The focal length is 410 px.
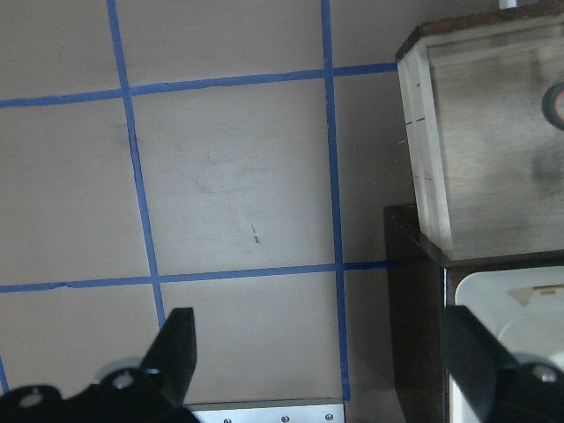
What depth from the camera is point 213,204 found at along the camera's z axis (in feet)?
1.686

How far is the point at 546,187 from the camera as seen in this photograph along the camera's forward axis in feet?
1.215

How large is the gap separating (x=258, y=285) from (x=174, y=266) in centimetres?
11.2

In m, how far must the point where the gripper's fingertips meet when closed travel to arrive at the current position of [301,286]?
0.380

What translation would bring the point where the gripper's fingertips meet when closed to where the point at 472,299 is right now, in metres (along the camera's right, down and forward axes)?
(0.114, 0.022, 0.122)

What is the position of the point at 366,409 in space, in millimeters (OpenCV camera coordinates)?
(107, 276, 571)

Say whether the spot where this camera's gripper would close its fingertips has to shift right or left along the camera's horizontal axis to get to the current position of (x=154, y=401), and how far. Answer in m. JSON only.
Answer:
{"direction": "left", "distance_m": 0.041}

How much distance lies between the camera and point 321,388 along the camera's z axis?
0.566 meters

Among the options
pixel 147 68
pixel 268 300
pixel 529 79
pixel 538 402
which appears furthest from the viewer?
pixel 268 300

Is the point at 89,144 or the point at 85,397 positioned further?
the point at 89,144

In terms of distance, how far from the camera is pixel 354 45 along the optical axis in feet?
1.536

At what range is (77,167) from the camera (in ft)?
1.670

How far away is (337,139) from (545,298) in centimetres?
29.4

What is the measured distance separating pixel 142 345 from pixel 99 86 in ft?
1.111

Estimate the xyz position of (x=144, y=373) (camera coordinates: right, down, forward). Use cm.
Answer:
(-3.8, 4.2, 10.7)

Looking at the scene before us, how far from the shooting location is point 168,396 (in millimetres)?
112

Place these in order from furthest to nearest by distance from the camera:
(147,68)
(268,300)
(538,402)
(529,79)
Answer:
1. (268,300)
2. (147,68)
3. (529,79)
4. (538,402)

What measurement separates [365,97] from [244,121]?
0.144m

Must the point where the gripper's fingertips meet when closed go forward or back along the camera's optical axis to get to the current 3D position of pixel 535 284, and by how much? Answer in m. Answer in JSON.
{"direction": "forward", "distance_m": 0.114}

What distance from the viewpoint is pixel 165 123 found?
1.622 ft

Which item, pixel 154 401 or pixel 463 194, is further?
pixel 463 194

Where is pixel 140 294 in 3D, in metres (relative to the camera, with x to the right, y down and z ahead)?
(-0.196, 0.112, 0.544)

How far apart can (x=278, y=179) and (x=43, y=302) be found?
35.8 centimetres

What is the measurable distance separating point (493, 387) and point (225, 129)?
432mm

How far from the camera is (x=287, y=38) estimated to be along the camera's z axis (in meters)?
0.469

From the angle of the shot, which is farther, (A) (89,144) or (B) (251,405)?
(B) (251,405)

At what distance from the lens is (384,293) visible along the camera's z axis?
1.747ft
